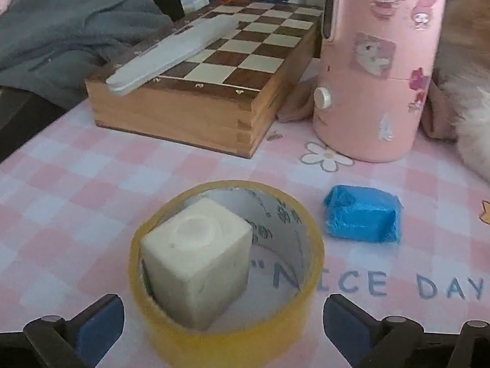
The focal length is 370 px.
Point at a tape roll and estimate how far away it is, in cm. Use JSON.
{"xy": [284, 228], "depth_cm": 18.5}
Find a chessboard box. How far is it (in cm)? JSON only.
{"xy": [207, 113], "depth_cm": 25.4}
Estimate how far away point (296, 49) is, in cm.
30.8
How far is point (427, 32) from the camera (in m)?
0.190
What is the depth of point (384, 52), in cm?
20.1
